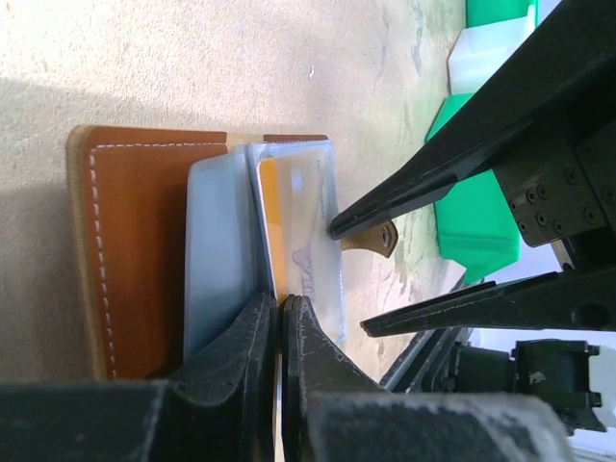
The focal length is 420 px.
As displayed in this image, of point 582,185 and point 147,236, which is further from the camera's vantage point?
point 582,185

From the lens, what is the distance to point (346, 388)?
71 mm

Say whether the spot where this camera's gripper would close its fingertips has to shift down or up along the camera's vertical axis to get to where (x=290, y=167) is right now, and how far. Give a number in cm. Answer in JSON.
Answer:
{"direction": "up", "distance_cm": 4.7}

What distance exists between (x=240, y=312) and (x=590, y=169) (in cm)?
11.9

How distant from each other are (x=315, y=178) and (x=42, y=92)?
97 mm

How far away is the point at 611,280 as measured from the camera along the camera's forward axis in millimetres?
113

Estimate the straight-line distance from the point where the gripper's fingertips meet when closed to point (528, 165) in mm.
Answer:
105

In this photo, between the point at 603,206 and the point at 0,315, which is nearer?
the point at 0,315

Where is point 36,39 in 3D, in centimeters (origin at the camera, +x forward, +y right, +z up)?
(9.4, -6.2, 4.4)

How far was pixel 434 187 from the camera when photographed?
0.516 ft

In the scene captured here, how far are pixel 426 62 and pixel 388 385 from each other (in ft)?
0.94

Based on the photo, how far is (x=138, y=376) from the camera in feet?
0.30

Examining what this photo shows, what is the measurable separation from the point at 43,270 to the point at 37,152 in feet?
0.09

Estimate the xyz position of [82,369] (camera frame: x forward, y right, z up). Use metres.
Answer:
(0.106, -0.058, -0.036)

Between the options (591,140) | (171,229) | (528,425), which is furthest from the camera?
(591,140)

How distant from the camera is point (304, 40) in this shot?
19.6 centimetres

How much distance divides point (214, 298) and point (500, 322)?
0.302 feet

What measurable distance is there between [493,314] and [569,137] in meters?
0.06

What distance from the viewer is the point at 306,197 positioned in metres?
0.16

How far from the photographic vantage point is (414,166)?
0.485ft

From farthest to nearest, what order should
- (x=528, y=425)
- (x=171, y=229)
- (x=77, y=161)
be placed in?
(x=171, y=229) → (x=77, y=161) → (x=528, y=425)

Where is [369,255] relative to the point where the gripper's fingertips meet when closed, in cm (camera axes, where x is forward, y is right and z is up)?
(12.9, 4.9, 0.9)

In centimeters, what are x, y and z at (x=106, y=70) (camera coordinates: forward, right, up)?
(10.9, -5.3, 4.2)

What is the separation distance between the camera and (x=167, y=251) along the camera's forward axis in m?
0.10

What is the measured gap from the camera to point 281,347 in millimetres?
91

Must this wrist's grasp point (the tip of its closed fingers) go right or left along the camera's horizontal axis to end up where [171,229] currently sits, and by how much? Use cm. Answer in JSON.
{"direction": "left", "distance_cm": 2.4}

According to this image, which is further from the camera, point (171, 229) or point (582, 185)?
point (582, 185)
